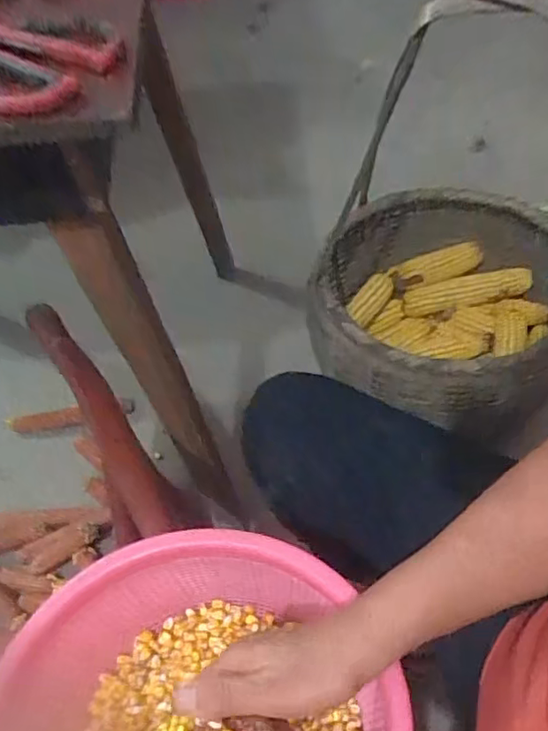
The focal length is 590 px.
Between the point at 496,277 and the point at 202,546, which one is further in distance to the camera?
the point at 496,277

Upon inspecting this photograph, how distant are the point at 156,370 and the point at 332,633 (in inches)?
16.97

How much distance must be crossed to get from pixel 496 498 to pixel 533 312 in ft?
2.276

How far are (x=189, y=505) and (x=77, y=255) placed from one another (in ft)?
1.541

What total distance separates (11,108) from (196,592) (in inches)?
13.80

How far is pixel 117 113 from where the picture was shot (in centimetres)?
43.9

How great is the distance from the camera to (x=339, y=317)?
0.807m

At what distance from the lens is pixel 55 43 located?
465 millimetres

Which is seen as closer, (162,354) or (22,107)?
(22,107)

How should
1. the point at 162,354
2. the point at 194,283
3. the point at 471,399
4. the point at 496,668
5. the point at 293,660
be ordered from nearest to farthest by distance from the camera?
the point at 293,660 → the point at 496,668 → the point at 162,354 → the point at 471,399 → the point at 194,283

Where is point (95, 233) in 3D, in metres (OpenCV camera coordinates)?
(-0.143, -0.101, 0.553)

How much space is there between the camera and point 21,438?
108.2 centimetres

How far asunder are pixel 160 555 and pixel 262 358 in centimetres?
84.1

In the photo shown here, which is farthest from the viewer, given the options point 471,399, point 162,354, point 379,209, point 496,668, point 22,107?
point 379,209

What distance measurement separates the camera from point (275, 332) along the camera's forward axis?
1268 millimetres

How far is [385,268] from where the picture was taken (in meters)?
1.064

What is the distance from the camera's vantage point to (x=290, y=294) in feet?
4.078

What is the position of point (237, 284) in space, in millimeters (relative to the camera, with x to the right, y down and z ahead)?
(-65, -150, 1282)

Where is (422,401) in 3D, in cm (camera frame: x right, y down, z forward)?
(19.9, 5.0, 77.3)

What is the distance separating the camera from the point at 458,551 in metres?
0.324

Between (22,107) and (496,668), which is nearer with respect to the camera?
(496,668)

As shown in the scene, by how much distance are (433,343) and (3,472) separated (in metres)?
0.734

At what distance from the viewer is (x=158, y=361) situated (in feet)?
2.246
